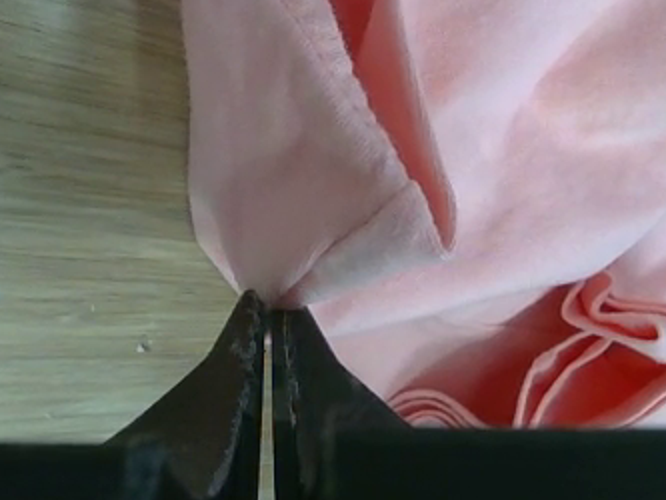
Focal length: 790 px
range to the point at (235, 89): 14 cm
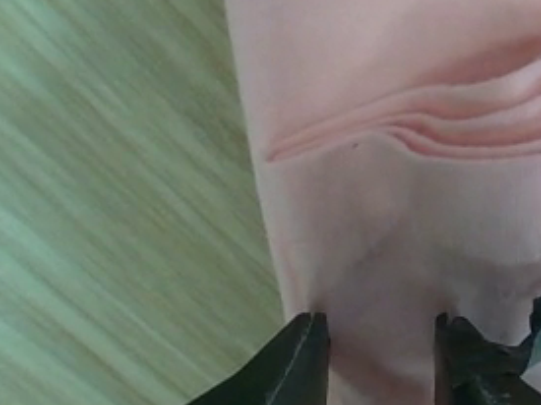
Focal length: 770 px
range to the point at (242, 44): 14 cm
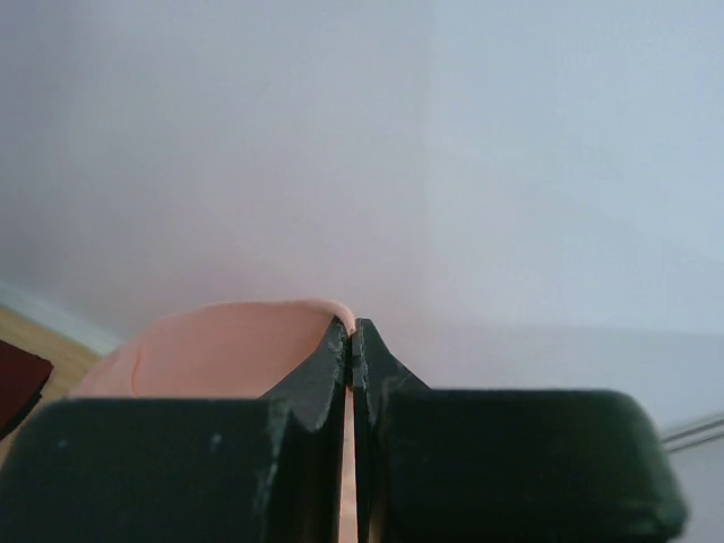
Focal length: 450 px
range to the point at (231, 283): 62 cm
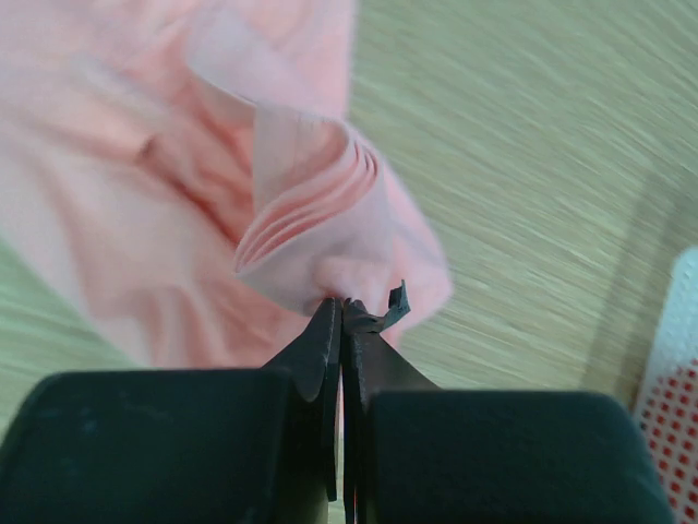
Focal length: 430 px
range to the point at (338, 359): 10 cm
